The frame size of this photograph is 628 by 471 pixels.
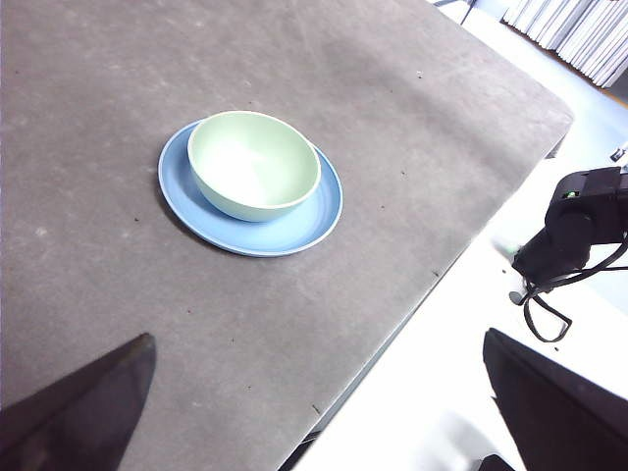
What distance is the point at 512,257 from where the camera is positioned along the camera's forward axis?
582 mm

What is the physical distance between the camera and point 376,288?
48.3cm

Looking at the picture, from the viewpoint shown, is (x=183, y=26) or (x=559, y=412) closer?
(x=559, y=412)

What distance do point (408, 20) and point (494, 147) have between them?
364 millimetres

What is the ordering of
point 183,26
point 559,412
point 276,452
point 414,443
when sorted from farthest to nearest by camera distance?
point 183,26 > point 414,443 > point 276,452 > point 559,412

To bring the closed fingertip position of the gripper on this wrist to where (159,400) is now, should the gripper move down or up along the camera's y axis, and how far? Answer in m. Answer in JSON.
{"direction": "down", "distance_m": 0.099}

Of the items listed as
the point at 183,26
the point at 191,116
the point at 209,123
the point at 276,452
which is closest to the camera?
the point at 276,452

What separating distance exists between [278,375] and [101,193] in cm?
24.9

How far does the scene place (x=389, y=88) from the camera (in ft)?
2.40

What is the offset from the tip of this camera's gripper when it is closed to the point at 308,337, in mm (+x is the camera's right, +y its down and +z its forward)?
(-13, 66, 299)

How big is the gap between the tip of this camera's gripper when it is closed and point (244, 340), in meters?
0.29

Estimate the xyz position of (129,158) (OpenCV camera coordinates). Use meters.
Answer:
(-0.207, -0.084, 0.481)

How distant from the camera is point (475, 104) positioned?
79.3 centimetres

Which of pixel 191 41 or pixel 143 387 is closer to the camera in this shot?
pixel 143 387

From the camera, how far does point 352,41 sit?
0.79 metres

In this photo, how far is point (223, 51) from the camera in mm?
652

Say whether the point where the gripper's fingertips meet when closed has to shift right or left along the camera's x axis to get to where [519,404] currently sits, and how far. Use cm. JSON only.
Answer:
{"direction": "right", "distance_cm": 4.4}

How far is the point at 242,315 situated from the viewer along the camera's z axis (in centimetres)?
41.4

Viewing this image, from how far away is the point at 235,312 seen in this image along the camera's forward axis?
413 mm

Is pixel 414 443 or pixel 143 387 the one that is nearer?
pixel 143 387

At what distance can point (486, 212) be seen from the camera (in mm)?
621

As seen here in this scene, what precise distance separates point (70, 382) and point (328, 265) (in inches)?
15.43

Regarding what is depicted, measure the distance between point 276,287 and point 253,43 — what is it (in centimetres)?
42.7

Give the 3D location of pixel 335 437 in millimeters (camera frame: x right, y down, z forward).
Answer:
(12, 171, 381)

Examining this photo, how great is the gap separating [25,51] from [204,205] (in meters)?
0.30

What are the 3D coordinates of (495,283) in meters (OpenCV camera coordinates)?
(0.212, 0.057, 0.545)

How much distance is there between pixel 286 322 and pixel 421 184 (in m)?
0.30
